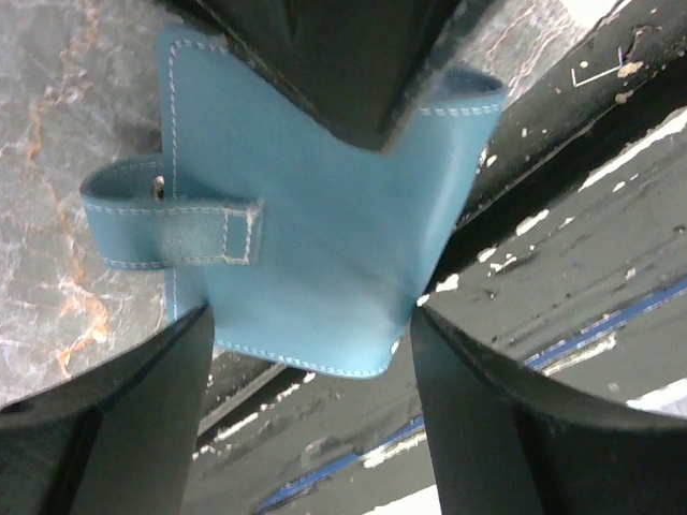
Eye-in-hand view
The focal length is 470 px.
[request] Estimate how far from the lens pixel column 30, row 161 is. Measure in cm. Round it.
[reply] Roughly 13 cm
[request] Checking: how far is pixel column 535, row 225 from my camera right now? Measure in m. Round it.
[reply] Roughly 0.15 m
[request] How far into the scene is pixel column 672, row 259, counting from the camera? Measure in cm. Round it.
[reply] Roughly 16 cm
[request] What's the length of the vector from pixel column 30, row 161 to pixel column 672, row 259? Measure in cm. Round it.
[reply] Roughly 20 cm
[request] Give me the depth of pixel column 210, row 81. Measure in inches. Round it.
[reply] Roughly 4 in
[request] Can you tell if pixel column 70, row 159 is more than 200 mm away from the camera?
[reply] Nope
